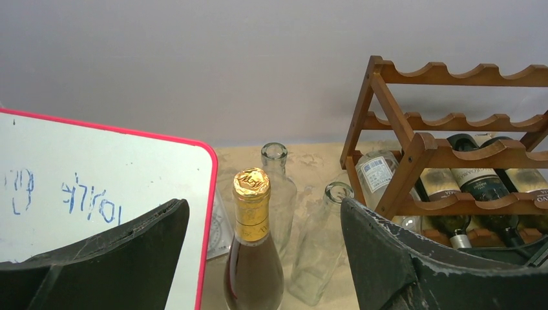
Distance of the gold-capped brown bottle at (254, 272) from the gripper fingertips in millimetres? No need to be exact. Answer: Approx. 149 millimetres.
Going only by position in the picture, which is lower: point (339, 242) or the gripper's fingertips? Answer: Point (339, 242).
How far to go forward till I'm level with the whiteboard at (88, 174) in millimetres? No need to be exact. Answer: Approx. 133 millimetres.
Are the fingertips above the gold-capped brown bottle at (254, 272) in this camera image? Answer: Yes.
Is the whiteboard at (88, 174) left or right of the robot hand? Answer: Left.
